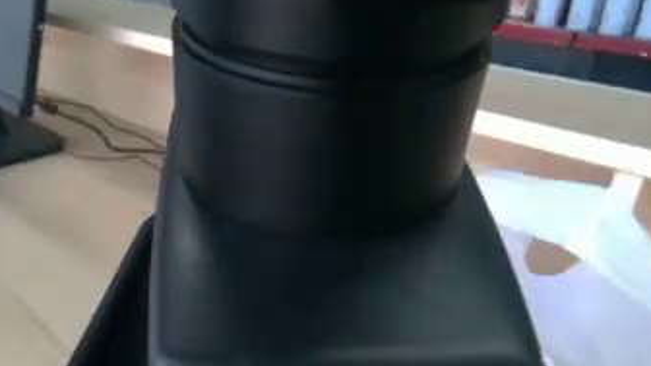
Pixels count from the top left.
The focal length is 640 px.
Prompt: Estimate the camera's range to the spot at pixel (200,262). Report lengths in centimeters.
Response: 6.9 centimeters

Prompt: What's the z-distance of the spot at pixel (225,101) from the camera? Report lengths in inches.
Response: 2.7 inches

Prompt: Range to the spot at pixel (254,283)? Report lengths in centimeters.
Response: 6.7 centimeters

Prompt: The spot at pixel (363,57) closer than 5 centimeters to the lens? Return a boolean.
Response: false

